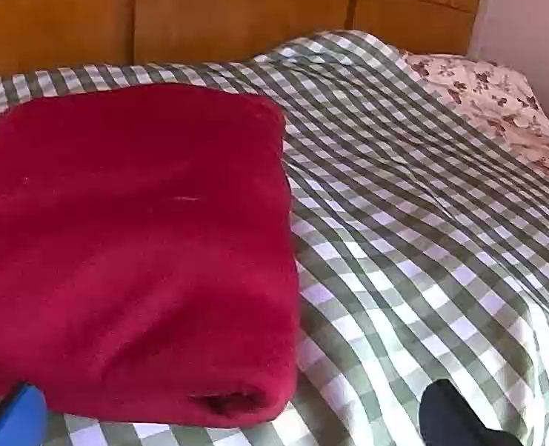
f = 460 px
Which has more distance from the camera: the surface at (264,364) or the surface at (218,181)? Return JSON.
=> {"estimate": "surface at (218,181)"}
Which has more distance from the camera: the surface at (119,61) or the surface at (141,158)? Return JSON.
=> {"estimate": "surface at (119,61)"}
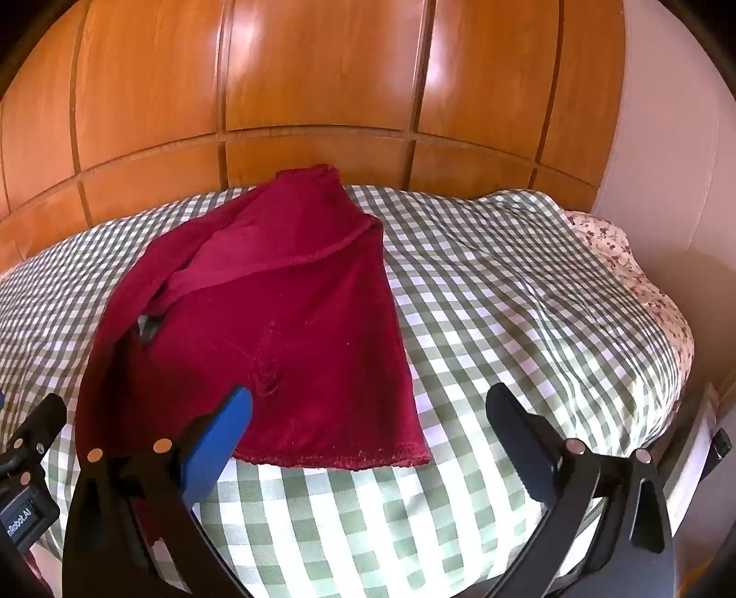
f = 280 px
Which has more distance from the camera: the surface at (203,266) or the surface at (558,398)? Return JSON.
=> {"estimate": "surface at (203,266)"}
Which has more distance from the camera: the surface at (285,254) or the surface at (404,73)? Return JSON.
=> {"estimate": "surface at (404,73)"}
